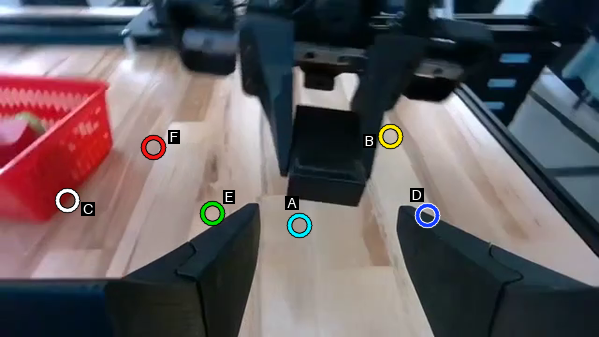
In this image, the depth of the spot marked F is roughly 273 mm.
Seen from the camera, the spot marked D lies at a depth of 96 mm.
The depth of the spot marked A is 214 mm.
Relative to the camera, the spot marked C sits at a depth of 225 mm.
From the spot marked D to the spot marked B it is 206 mm.
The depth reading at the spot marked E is 219 mm.
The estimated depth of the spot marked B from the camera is 291 mm.
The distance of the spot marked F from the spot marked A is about 157 mm.
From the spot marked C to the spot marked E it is 112 mm.
